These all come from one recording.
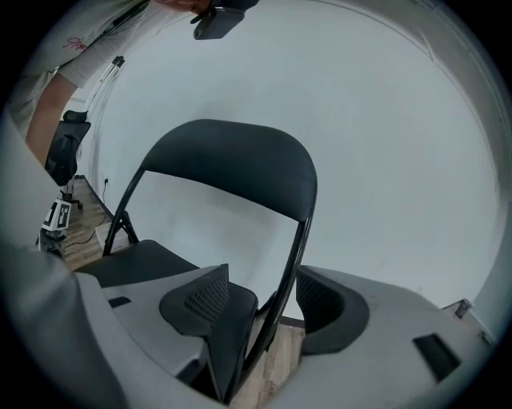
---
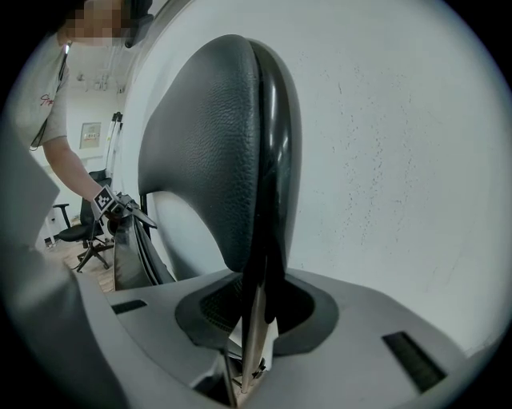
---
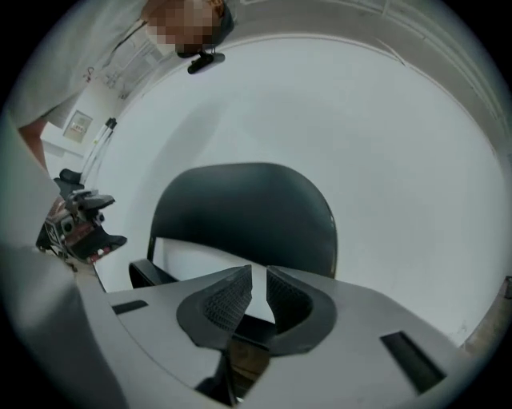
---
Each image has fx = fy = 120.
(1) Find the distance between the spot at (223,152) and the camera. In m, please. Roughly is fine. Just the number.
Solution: 0.31
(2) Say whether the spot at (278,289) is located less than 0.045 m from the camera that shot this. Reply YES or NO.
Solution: NO.
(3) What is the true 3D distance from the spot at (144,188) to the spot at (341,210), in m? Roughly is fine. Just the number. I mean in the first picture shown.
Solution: 0.61
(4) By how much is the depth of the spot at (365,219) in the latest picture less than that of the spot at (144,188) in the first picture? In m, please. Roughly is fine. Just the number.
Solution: 0.11
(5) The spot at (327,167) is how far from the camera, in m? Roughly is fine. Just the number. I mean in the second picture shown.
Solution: 0.08
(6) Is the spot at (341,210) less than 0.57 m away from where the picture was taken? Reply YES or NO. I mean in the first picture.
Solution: YES.
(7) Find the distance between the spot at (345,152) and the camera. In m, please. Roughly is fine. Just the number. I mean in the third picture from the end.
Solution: 0.29
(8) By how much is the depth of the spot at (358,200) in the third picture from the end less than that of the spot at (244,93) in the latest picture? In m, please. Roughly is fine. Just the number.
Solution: 0.05
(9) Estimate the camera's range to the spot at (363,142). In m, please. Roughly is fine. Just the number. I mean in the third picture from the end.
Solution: 0.29
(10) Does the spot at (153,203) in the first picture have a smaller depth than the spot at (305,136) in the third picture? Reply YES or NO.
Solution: NO.
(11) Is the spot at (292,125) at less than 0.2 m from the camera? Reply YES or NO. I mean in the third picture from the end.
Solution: NO.
